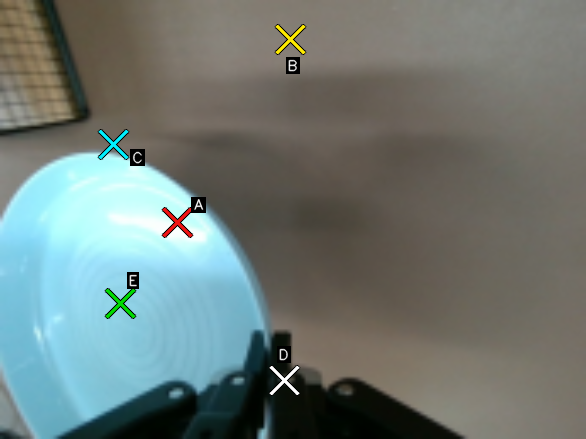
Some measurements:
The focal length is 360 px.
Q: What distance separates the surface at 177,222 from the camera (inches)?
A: Looks like 6.5 in.
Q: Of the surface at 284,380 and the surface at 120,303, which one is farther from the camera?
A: Looks like the surface at 120,303.
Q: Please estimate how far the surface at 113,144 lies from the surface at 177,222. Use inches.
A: Somewhere around 10.9 in.
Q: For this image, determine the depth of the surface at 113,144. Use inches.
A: 15.2 in or so.
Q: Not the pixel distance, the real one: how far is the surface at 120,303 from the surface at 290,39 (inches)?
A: approx 8.9 in
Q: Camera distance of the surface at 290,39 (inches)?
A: That's 10.9 in.
